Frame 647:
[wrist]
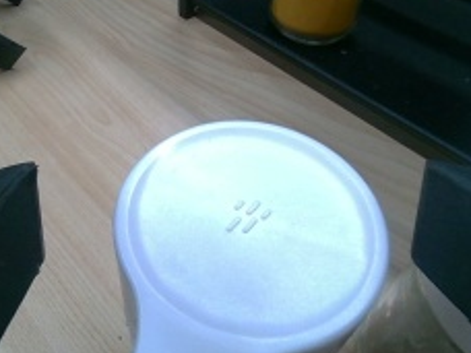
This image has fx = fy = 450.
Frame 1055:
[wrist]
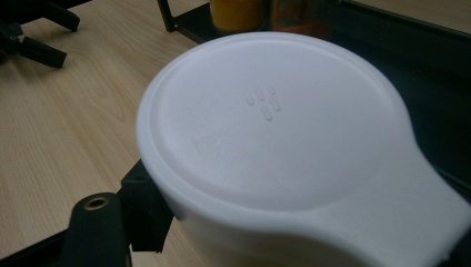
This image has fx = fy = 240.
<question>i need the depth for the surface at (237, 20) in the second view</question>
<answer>I'd estimate 0.263 meters.</answer>
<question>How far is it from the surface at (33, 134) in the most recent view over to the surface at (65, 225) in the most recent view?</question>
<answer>roughly 0.115 meters</answer>
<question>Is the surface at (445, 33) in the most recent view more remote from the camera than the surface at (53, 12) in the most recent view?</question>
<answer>No</answer>
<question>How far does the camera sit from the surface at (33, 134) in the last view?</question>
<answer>It's 0.231 meters away.</answer>
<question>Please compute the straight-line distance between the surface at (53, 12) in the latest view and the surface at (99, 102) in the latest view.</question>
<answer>Straight line: 0.195 meters.</answer>
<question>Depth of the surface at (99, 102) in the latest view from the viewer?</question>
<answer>About 0.254 meters from the camera.</answer>
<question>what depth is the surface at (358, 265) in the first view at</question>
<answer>The surface at (358, 265) in the first view sits about 0.095 meters away.</answer>
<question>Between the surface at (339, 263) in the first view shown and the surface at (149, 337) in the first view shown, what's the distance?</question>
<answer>Roughly 0.041 meters.</answer>
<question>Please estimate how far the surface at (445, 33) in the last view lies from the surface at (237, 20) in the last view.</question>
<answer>Roughly 0.231 meters.</answer>
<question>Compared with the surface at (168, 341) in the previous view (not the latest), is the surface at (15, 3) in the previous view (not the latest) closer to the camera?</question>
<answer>No</answer>
